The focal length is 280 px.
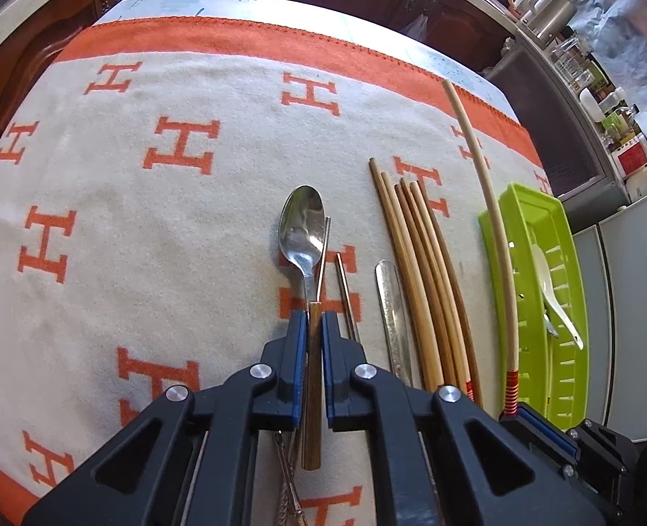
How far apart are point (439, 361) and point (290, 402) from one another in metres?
0.122

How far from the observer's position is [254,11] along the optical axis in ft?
0.688

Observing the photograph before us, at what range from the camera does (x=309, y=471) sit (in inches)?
4.72

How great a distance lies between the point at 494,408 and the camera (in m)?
0.167

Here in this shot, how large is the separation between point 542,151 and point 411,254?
29.94 inches

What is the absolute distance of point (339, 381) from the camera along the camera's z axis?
0.257ft

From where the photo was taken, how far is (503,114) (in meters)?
0.302

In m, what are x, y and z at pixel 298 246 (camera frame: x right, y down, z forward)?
(-0.013, -0.008, 0.141)

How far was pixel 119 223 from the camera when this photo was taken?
0.398ft

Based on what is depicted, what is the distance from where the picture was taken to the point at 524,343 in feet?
0.520

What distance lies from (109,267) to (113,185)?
0.168 ft

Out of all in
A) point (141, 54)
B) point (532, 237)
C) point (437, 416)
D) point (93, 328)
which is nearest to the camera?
point (437, 416)

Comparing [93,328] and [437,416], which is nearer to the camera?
[437,416]

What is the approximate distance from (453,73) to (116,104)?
16.57 inches

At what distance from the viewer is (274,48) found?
19.4 cm

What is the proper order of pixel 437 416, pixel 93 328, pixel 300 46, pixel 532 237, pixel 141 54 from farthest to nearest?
pixel 532 237 > pixel 300 46 > pixel 141 54 > pixel 93 328 > pixel 437 416

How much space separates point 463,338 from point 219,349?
0.154 metres

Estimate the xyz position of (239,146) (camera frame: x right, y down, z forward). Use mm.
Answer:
(-53, -73, 157)

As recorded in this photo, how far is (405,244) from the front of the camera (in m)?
0.170

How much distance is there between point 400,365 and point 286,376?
0.097 meters

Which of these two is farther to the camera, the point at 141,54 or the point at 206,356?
the point at 141,54

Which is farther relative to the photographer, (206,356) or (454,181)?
(454,181)

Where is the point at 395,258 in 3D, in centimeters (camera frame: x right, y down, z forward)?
(4.5, -0.2, 17.0)
